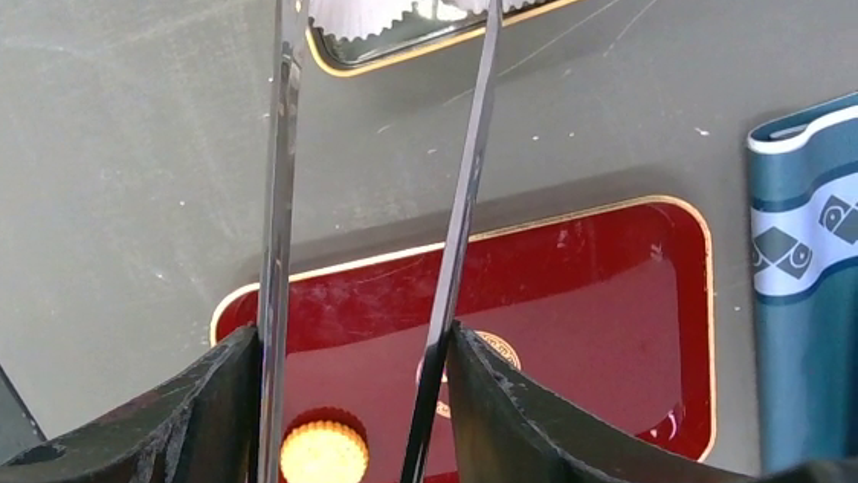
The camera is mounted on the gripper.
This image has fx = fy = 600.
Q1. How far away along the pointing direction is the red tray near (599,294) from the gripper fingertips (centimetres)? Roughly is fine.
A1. Approximately 10 cm.

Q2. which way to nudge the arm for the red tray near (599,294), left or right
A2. Easy: right.

